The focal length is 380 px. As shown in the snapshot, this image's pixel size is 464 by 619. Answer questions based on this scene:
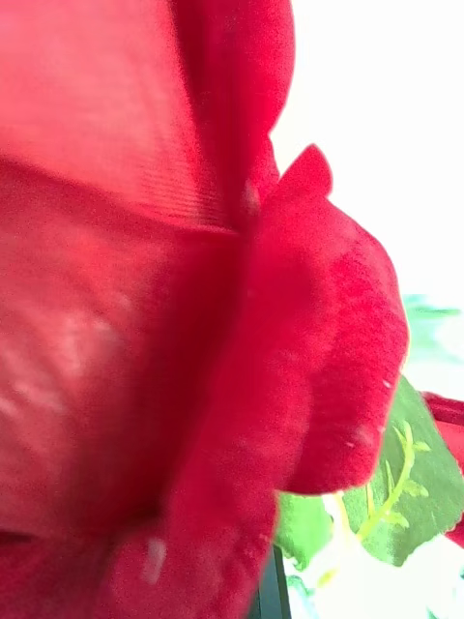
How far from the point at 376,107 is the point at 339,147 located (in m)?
0.041

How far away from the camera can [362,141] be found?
0.838ft

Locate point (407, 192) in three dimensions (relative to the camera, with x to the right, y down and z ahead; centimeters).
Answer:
(12.6, -8.3, 26.8)

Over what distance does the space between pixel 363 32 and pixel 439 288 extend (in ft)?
0.608

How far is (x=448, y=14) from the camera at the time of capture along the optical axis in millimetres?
269

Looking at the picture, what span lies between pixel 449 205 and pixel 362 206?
76mm

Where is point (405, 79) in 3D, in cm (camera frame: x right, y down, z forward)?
(12.3, -16.1, 26.2)

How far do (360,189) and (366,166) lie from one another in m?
0.016

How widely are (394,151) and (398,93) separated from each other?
0.132 feet

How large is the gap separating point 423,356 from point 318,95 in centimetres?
19.8

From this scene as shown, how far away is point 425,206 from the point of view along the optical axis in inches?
10.76

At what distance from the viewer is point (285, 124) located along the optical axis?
0.786 feet

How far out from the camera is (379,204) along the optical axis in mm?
262

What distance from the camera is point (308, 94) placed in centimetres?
24.3

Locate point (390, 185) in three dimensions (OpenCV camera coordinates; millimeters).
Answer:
(112, -87, 264)

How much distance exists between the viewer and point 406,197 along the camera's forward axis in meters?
0.268

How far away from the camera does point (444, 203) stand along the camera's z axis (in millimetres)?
278

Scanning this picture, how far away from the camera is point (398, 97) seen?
262 mm
